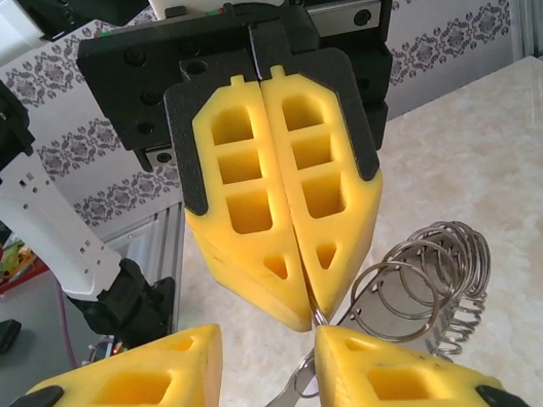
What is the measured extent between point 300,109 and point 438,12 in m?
0.72

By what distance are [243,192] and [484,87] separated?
73.7 centimetres

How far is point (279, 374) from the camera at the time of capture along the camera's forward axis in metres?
0.48

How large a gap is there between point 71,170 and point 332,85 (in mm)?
789

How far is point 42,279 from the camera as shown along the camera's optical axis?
0.87m

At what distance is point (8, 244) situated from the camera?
104.9cm

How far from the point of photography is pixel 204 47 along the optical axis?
11.9cm

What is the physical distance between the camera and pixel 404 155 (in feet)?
2.18

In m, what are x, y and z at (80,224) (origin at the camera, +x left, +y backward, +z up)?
(0.219, -0.461, -0.024)

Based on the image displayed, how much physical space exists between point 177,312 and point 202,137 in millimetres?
565

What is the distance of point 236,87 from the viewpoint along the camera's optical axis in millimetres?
107

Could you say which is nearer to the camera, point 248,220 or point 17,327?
point 248,220

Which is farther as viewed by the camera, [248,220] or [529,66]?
[529,66]

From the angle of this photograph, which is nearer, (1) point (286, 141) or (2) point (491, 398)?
(2) point (491, 398)

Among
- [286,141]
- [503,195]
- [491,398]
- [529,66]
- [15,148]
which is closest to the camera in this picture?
[491,398]

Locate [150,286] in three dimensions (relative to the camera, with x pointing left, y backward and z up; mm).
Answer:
(185, -621, -126)

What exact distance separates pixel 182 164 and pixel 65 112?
2.366 ft

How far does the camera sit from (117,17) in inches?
7.36

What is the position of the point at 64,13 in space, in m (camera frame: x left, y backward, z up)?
(0.104, -0.197, 0.095)

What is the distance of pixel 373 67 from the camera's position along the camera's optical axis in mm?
143

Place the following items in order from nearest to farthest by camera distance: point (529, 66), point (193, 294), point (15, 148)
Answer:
point (15, 148)
point (193, 294)
point (529, 66)

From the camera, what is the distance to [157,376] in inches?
2.81

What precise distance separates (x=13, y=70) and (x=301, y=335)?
62.6 centimetres
